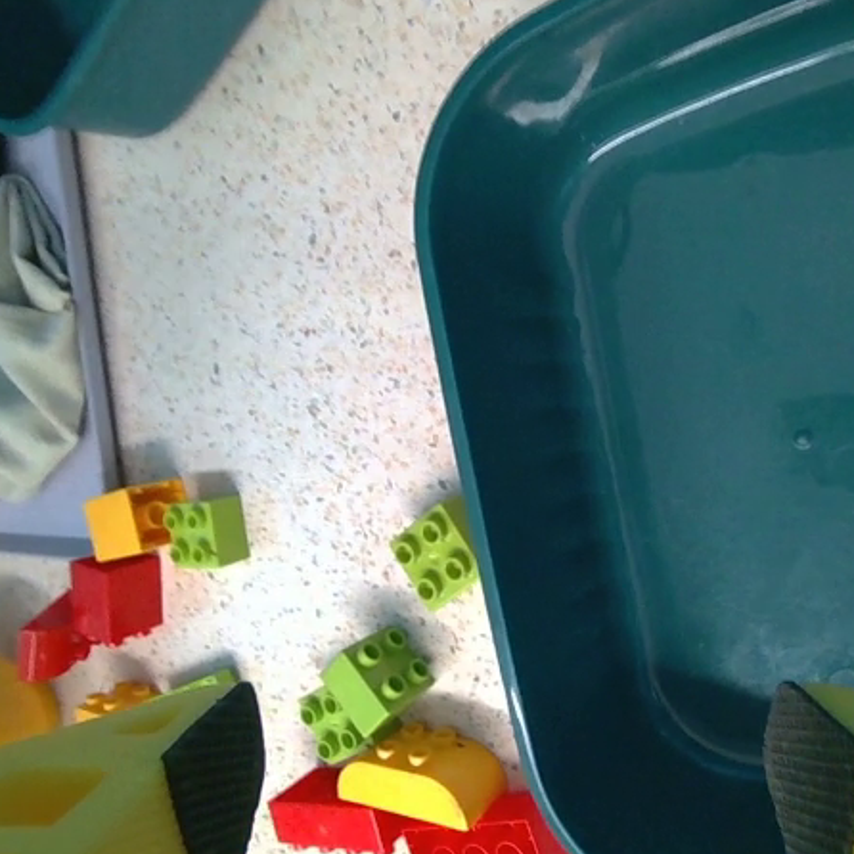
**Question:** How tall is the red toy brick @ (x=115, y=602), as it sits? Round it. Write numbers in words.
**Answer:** Three centimetres.

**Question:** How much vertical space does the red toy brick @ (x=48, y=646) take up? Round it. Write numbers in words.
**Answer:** Five centimetres.

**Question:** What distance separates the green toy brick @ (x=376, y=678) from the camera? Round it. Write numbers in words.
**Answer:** Twenty-nine centimetres.

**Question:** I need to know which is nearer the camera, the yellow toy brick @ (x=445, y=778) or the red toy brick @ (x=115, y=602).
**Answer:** The yellow toy brick.

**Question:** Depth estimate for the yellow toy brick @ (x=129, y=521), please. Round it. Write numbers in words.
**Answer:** Thirty-five centimetres.

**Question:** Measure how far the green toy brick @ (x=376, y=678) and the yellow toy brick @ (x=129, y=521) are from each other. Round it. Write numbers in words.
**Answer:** Fifteen centimetres.

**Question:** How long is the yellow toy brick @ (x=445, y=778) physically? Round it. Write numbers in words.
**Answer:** Six centimetres.

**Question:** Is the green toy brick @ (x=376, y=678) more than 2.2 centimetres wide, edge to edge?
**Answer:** Yes.

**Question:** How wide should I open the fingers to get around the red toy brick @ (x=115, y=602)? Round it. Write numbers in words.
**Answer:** Four centimetres.

